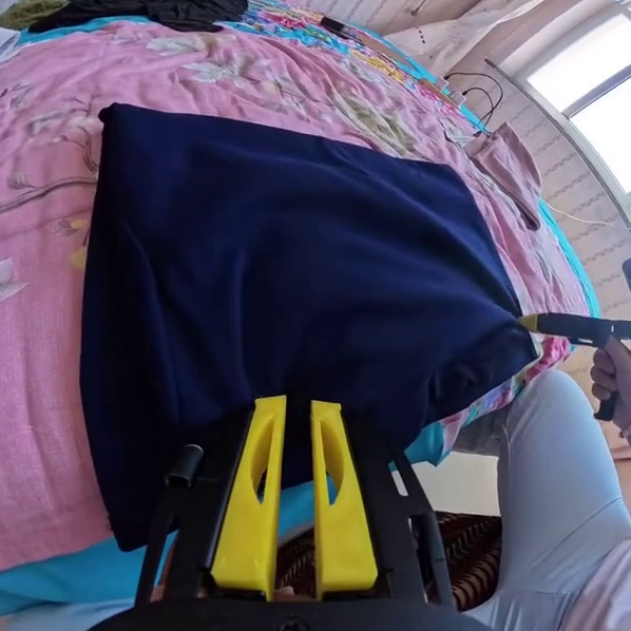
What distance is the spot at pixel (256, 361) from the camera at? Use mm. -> It's roughly 164 mm from the lens.
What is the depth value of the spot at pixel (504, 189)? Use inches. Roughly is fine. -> Maybe 24 in.
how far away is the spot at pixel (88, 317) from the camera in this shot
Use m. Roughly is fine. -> About 0.13 m from the camera.
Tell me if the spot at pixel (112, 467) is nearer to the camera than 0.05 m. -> No
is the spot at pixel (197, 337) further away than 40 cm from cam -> No
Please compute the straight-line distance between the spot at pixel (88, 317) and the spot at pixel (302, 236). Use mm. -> Roughly 142 mm.
